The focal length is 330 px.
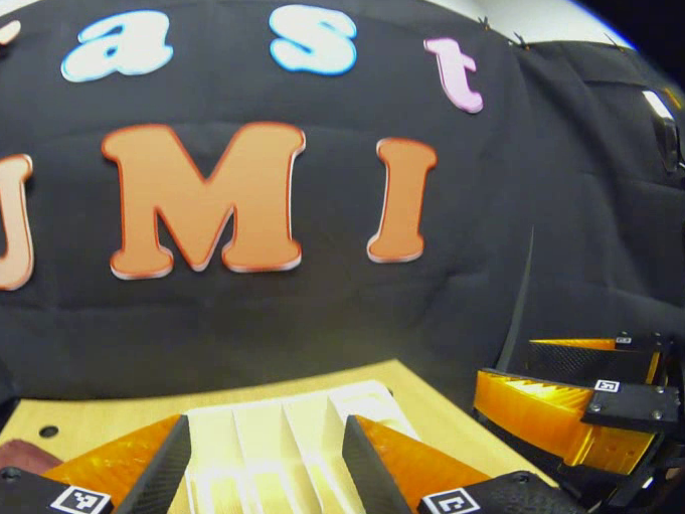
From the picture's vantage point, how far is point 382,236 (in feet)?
2.356

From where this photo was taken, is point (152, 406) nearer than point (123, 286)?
No

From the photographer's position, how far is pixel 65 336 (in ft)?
1.601

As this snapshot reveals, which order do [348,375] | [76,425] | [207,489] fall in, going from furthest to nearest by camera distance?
1. [348,375]
2. [76,425]
3. [207,489]

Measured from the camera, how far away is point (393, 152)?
2.158ft

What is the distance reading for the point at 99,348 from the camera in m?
0.533

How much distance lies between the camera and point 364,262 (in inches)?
28.70

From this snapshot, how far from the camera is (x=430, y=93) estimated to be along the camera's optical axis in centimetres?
65.5

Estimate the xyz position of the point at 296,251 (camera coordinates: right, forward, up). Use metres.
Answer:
(-0.092, 0.641, 0.012)

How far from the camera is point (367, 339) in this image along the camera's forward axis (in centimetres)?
84.0

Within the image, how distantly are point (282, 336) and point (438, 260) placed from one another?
0.460m

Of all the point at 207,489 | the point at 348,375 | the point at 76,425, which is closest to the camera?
the point at 207,489

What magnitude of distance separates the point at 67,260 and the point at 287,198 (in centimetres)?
44.9

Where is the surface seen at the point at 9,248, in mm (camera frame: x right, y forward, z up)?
(-619, 366, 48)

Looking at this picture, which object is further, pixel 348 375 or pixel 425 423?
pixel 348 375

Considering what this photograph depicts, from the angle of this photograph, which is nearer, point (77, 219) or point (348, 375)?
point (77, 219)

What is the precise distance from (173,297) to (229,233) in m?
0.189

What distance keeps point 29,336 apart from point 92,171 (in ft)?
1.519

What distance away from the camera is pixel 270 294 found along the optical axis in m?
0.659

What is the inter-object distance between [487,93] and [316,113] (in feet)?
1.853

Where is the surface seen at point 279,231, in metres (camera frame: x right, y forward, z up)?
(-0.120, 0.609, 0.056)

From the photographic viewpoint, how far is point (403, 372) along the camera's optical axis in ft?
2.844

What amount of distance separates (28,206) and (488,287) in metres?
1.209
